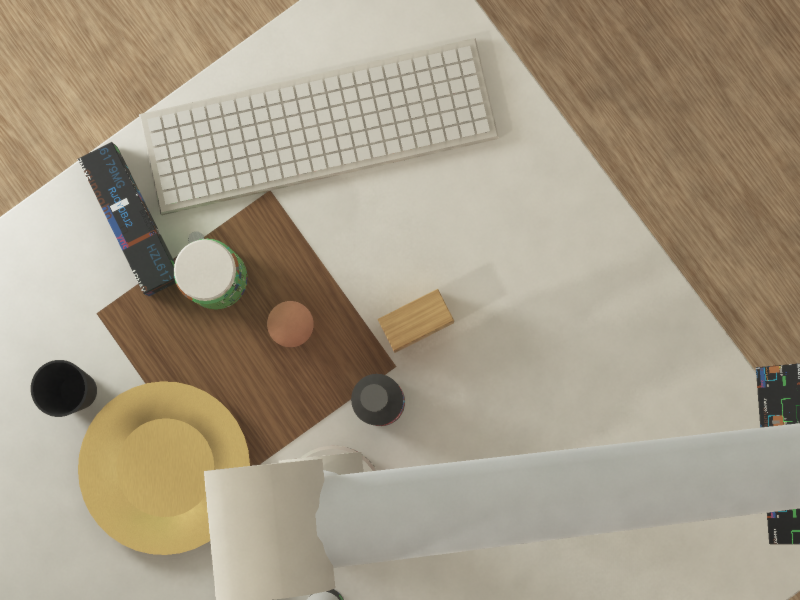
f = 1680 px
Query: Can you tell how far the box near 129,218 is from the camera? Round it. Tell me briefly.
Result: 2.1 m, roughly.
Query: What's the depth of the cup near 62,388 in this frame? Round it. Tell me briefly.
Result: Estimated at 2.1 m.
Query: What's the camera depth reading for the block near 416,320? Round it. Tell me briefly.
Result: The camera is 2.1 m from the block near 416,320.
